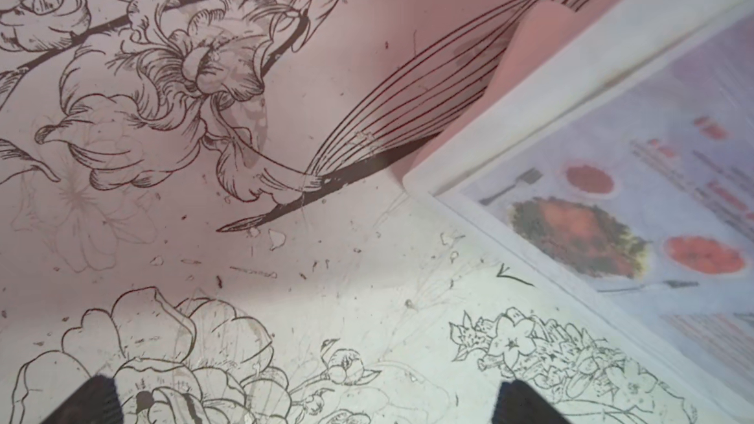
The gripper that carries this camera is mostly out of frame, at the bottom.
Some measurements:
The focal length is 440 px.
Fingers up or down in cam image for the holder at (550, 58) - up
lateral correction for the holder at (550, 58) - right 54 millimeters
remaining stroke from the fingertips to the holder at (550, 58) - 36 millimeters
